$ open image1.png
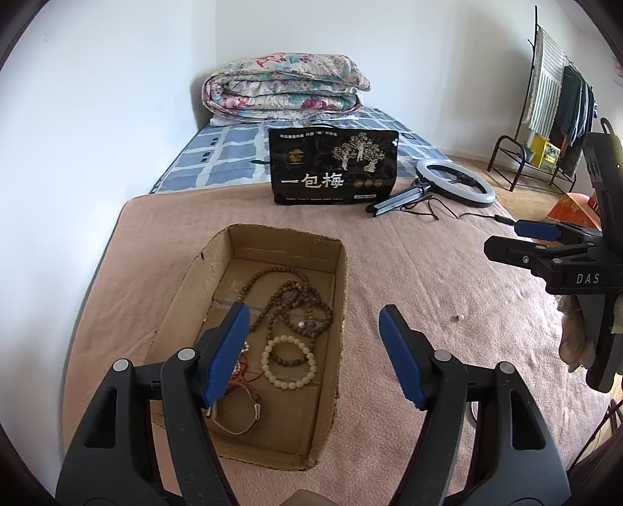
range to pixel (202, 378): 65 mm.
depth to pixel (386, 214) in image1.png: 450 mm.
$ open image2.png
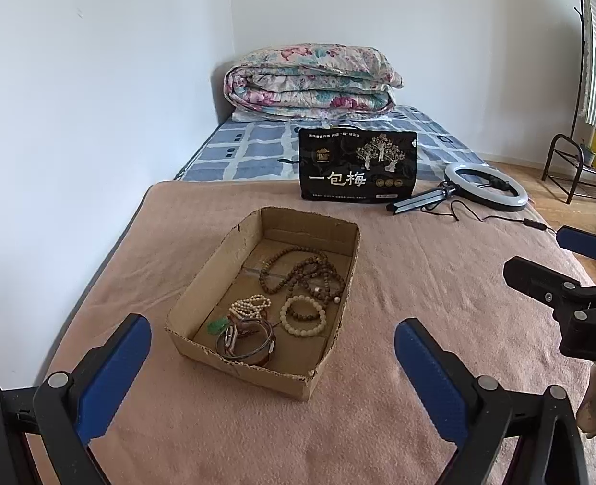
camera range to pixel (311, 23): 1274 mm.
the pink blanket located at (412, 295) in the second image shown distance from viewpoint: 398 mm.
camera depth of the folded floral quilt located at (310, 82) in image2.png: 1070 mm.
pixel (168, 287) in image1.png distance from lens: 299 mm.
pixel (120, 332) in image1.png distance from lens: 234 mm.
